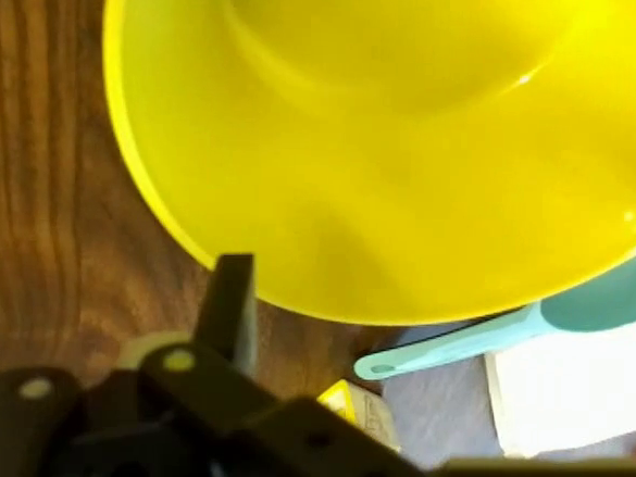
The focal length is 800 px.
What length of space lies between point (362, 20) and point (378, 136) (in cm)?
4.0

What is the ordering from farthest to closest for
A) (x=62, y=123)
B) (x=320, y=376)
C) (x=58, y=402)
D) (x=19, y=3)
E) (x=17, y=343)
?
(x=320, y=376)
(x=17, y=343)
(x=62, y=123)
(x=19, y=3)
(x=58, y=402)

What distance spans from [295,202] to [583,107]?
0.316ft

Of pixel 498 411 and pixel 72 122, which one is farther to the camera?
pixel 498 411

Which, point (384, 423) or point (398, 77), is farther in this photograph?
point (384, 423)

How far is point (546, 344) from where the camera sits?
35.7cm

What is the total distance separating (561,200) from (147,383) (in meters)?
0.17

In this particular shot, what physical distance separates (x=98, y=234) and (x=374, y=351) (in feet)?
0.45

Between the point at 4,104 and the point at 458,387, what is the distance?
0.823 feet

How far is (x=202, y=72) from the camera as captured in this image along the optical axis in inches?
7.85

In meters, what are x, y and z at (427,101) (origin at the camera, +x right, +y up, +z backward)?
(0.035, 0.044, -0.255)

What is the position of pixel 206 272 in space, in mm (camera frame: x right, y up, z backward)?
(-41, -12, -295)

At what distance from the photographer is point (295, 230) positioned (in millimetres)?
221

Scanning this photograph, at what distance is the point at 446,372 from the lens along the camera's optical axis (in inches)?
14.83

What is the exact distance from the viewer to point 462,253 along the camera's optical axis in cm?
23.8

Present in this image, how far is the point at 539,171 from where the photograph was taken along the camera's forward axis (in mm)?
248

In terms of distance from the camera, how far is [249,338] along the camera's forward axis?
0.463 feet

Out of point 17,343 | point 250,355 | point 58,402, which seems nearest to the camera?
point 58,402

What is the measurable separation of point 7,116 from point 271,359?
6.17 inches

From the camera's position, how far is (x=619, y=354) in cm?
38.2

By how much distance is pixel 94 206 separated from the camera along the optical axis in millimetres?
261

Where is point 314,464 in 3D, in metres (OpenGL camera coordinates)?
(0.000, -0.024, -0.088)

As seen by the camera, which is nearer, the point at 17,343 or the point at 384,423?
the point at 17,343
